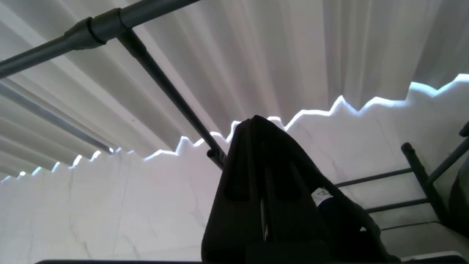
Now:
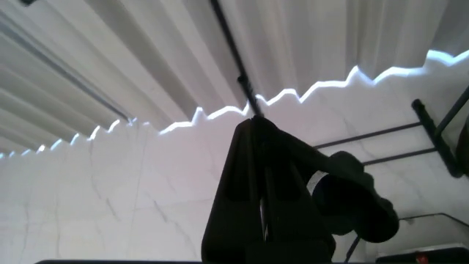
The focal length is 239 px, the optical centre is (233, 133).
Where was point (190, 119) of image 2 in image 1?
[173, 149]
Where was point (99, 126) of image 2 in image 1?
[81, 155]
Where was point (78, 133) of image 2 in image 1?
[59, 162]
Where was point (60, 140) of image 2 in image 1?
[41, 167]
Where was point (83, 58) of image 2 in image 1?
[56, 97]
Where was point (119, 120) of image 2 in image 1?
[101, 150]
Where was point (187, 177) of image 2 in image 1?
[170, 215]
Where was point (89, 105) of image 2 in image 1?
[67, 138]
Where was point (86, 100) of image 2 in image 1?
[64, 133]
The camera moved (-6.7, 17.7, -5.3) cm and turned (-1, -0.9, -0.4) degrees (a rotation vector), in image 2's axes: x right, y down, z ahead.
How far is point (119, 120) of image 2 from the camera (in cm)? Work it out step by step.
Same point in image 1: (101, 150)
Lens distortion: small
Without the rotation = (101, 150) rotated by (1, 0.9, 0.4) degrees = (106, 145)
Shift in y = 145 − 120 = 25 px
Pixels from centre = 145 − 133 = 12 px
Depth = (focal length × move down − pixels from centre × move ahead) / shift = (239 × 17.7 − 12 × (-5.3)) / 25 = (4230.3 − (-63.6)) / 25 = 4293.9 / 25 = 171.8 cm
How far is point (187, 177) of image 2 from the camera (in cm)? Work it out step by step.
Same point in image 1: (170, 215)
Lens distortion: small
Without the rotation = (170, 215) rotated by (1, 0.9, 0.4) degrees = (174, 210)
Shift in y = 210 − 177 = 33 px
Pixels from centre = 210 − 133 = 77 px
Depth = (focal length × move down − pixels from centre × move ahead) / shift = (239 × 17.7 − 77 × (-5.3)) / 33 = (4230.3 − (-408.1)) / 33 = 4638.4 / 33 = 140.6 cm
